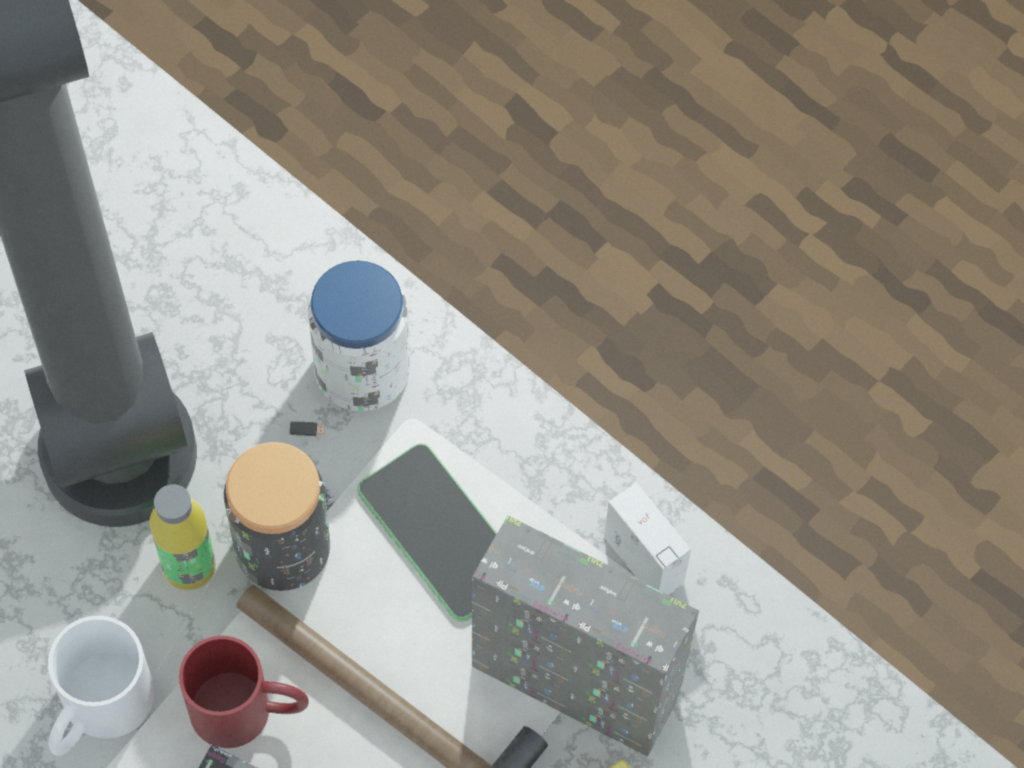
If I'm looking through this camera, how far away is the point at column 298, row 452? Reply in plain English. 2.31 m from the camera.
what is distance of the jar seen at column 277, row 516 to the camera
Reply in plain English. 2.28 m or so.
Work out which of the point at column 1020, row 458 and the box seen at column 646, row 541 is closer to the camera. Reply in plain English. The box seen at column 646, row 541, I think.
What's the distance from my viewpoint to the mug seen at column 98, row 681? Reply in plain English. Roughly 2.38 m from the viewpoint.
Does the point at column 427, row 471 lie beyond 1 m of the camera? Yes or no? yes
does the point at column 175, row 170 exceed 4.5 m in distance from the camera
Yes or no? no
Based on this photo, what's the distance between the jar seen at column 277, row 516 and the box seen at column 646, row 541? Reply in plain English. Roughly 0.31 m in a straight line.
